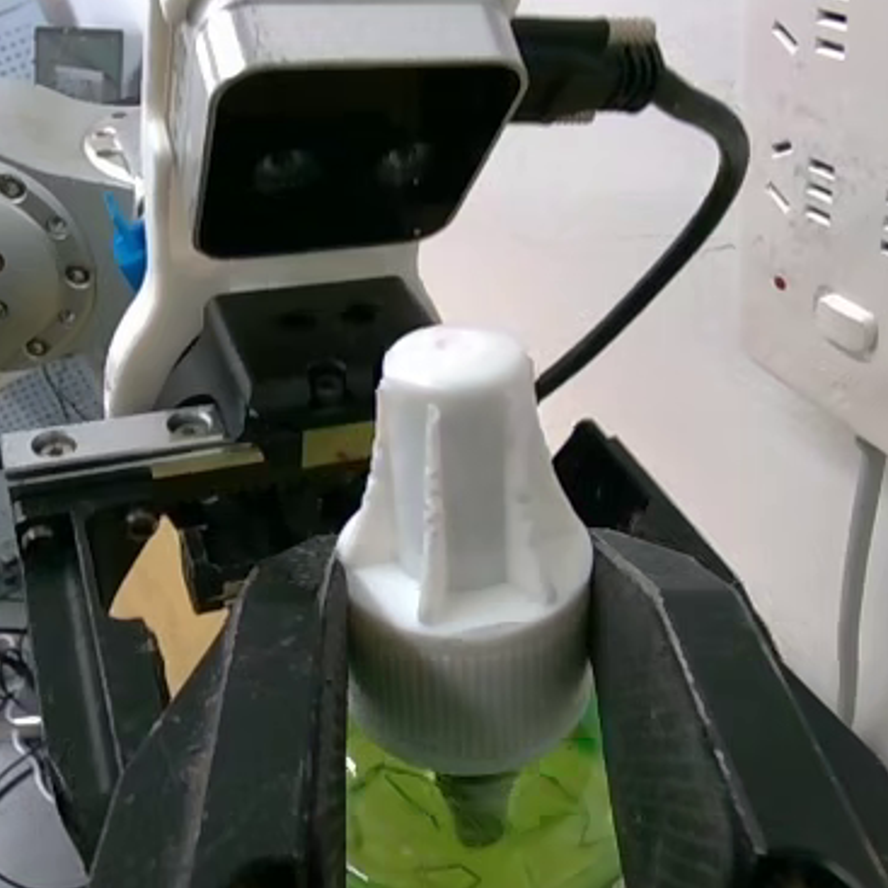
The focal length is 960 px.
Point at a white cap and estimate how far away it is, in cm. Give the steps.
Pixel: (468, 557)
Opposite edges: (464, 330), (464, 773)
Size in the image = 773 - 330 = 443 px
True size ≈ 4.4 cm
Depth = focal length * true size / size in the image = 960 * 4.4 / 443 = 9.5 cm
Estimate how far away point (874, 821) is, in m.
0.061
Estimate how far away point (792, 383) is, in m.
0.287
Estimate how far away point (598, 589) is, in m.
0.091
